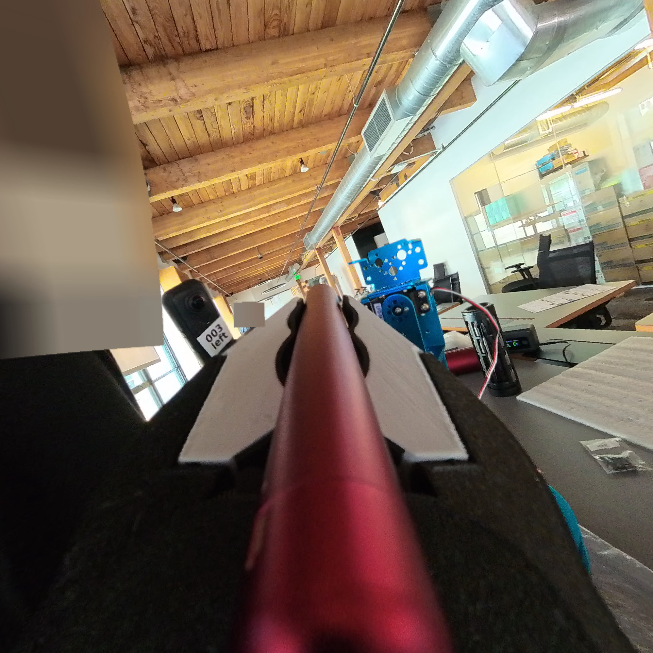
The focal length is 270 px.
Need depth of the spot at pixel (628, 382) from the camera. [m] about 0.430 m
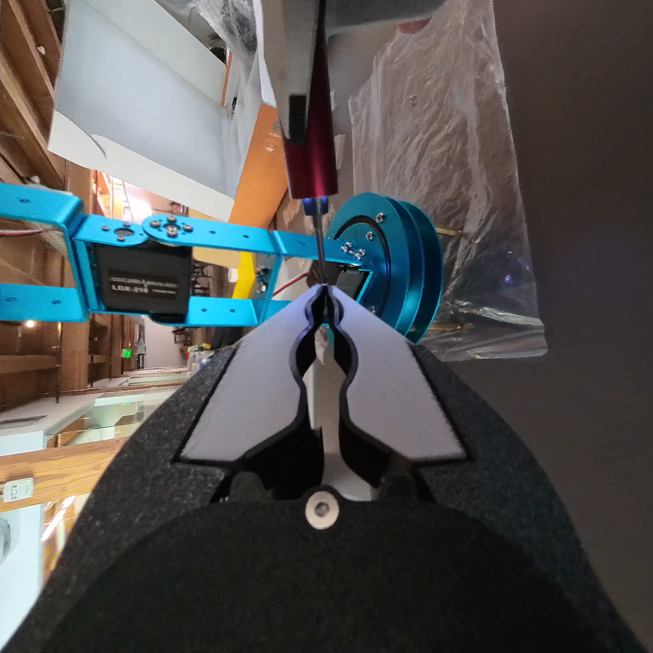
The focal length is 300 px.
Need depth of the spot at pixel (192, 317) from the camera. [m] about 0.178 m
